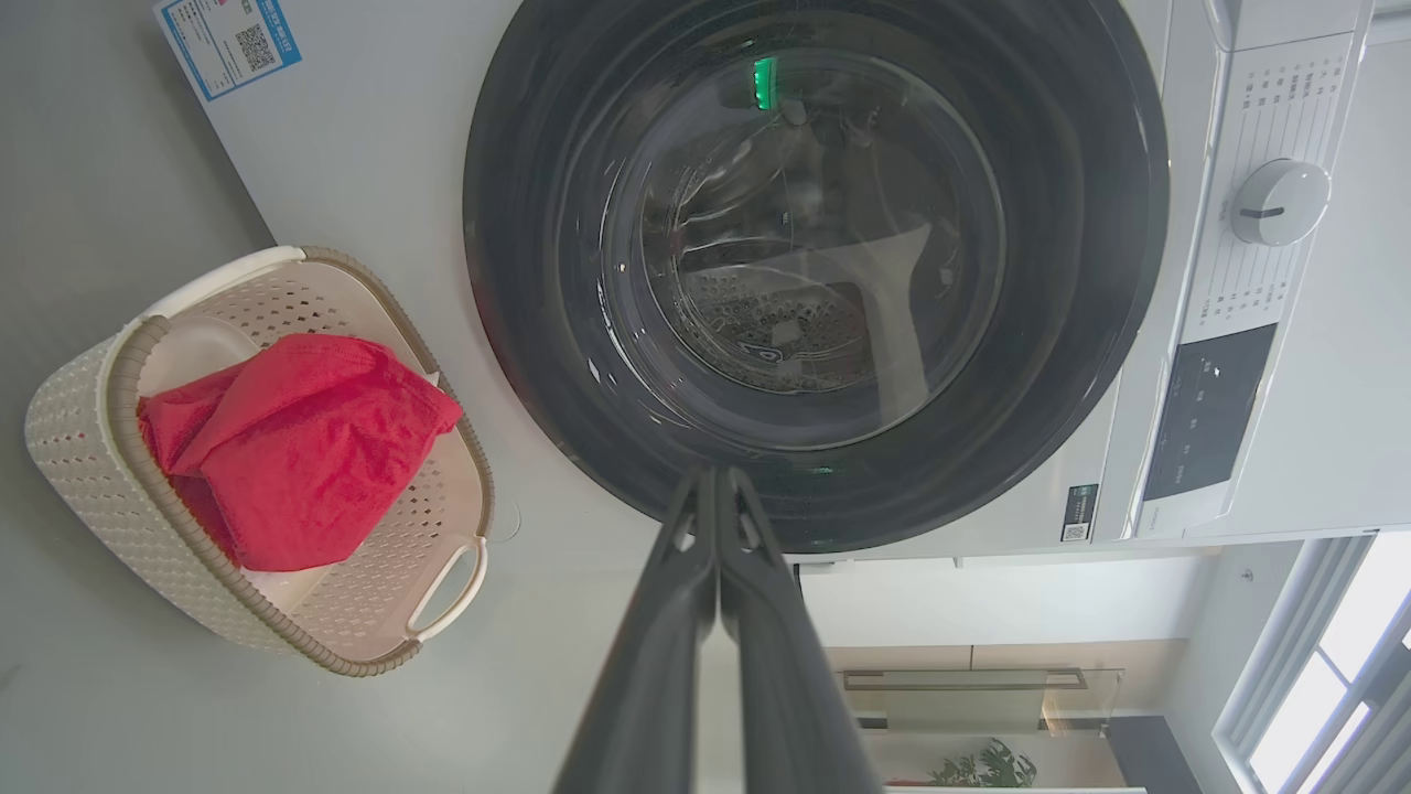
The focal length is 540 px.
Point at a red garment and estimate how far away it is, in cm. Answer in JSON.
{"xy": [291, 439], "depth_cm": 29.3}
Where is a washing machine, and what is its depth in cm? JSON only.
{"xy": [860, 249], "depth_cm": 43.4}
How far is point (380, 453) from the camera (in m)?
0.339
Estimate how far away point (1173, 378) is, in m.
0.433
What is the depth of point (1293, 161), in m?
0.343
